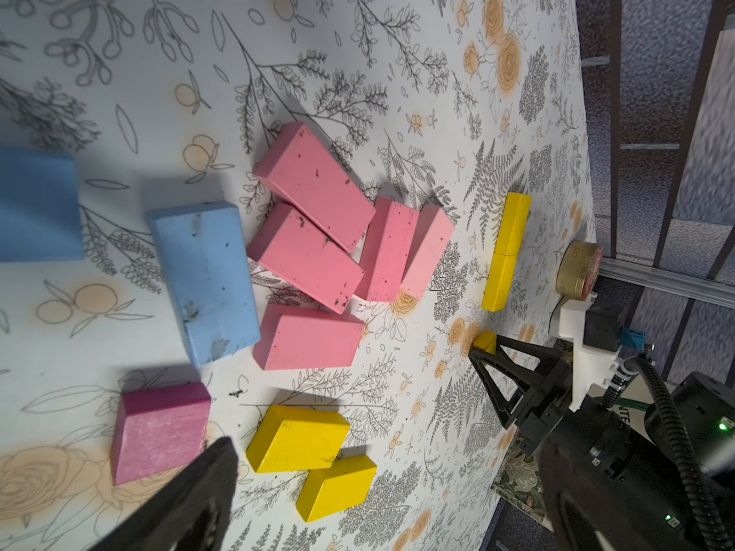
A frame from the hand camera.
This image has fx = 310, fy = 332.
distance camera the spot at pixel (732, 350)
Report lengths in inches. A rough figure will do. 23
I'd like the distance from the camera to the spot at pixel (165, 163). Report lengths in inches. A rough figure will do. 5
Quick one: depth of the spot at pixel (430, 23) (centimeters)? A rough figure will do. 18
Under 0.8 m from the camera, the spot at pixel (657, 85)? Yep.
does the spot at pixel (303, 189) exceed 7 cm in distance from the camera Yep.
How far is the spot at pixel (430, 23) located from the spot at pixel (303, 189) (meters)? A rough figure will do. 0.13
